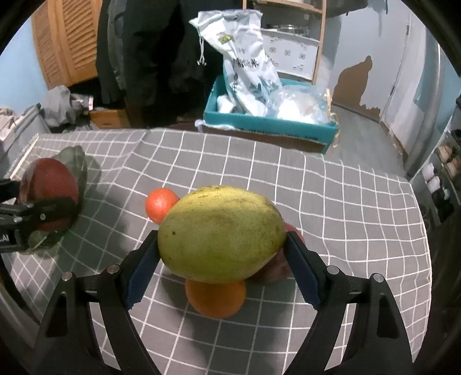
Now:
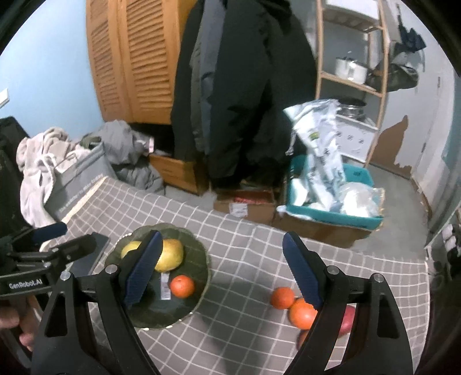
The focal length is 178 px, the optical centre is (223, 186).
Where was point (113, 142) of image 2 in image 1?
[51, 106]
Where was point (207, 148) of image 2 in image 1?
[124, 82]
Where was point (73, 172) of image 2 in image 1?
[12, 137]
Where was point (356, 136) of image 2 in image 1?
[295, 51]
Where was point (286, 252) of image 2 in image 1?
on the gripper
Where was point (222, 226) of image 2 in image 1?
[116, 138]
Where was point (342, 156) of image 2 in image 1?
[281, 73]
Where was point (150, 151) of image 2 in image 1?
[90, 108]
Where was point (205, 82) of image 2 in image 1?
[118, 21]
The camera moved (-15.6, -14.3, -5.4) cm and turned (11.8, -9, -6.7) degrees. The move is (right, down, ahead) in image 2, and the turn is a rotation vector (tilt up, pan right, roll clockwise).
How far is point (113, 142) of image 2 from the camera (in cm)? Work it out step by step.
Same point in image 1: (51, 106)
Lens distortion: too large to triangulate
Estimated depth: about 72.8 cm
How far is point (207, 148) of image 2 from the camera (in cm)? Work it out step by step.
Same point in image 1: (124, 82)
Lens distortion: too large to triangulate
Estimated depth: about 62.9 cm
